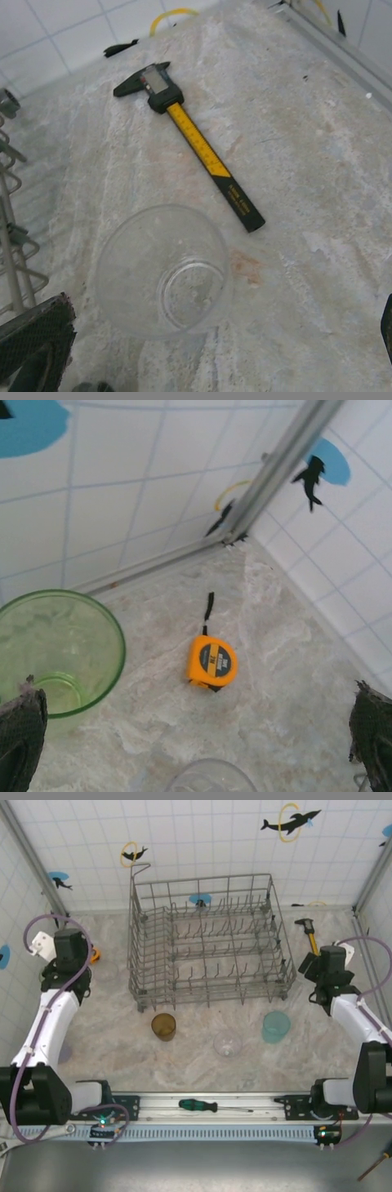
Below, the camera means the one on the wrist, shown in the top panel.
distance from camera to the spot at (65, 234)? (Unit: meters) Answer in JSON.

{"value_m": 0.293}

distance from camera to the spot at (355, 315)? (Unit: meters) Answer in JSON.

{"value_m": 0.203}

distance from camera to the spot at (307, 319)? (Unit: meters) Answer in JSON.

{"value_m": 0.210}

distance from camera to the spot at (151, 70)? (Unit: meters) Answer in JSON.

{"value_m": 0.353}

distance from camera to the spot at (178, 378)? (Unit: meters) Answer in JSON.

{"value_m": 0.213}

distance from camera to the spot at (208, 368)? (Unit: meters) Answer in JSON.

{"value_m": 0.212}

